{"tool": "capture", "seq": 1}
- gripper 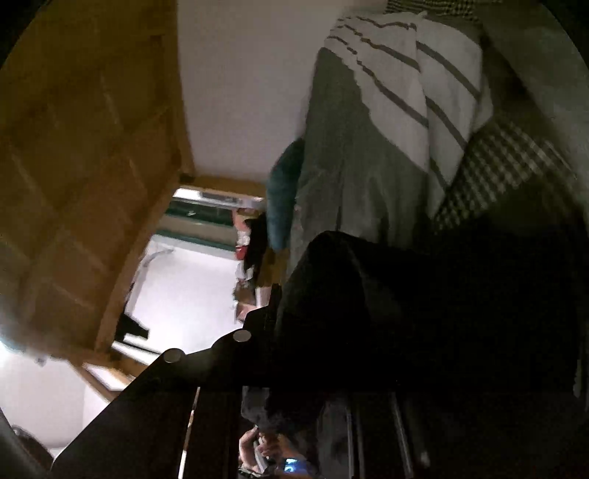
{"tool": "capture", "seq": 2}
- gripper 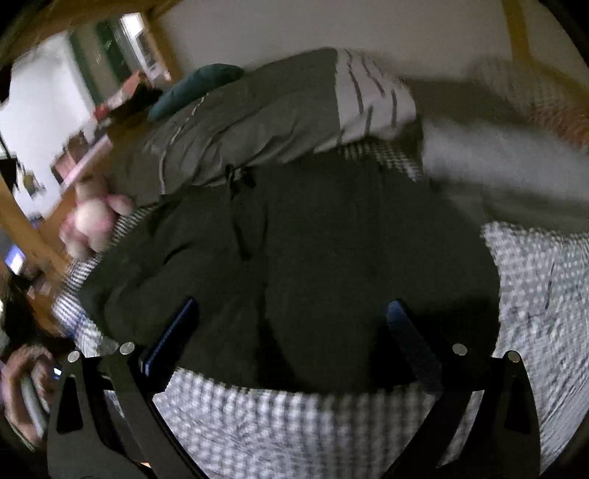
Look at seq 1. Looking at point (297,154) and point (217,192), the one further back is point (217,192).
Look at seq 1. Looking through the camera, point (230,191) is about 1.24 m away.
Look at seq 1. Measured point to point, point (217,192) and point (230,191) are 0.08 m apart.
